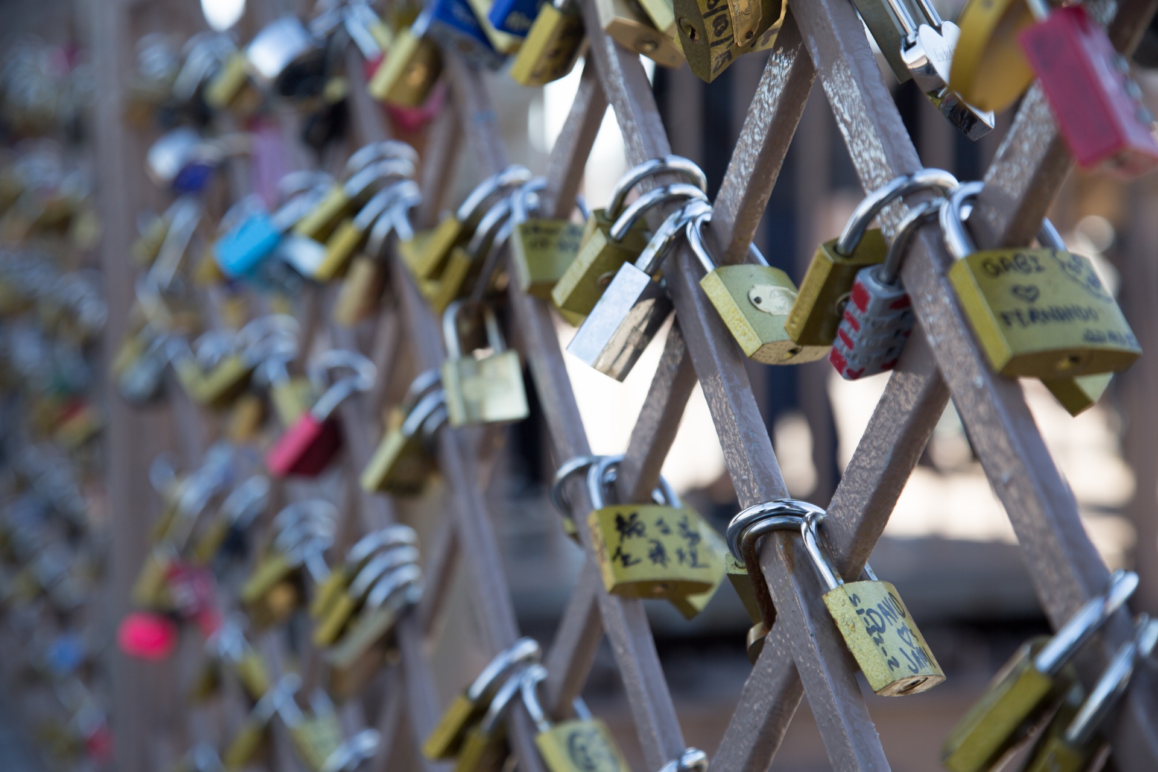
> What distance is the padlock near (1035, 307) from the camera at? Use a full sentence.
The padlock near (1035, 307) appears at a camera distance of 15.1 inches.
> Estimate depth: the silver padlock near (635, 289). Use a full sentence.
The silver padlock near (635, 289) is at a depth of 18.8 inches.
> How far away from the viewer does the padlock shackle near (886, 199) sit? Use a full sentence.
The z-distance from the camera to the padlock shackle near (886, 199) is 16.1 inches.
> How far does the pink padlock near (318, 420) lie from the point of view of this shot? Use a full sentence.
The pink padlock near (318, 420) has a depth from the camera of 29.7 inches.
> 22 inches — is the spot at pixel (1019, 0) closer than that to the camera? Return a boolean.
true
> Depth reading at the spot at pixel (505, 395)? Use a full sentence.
The estimated depth of the spot at pixel (505, 395) from the camera is 23.3 inches.
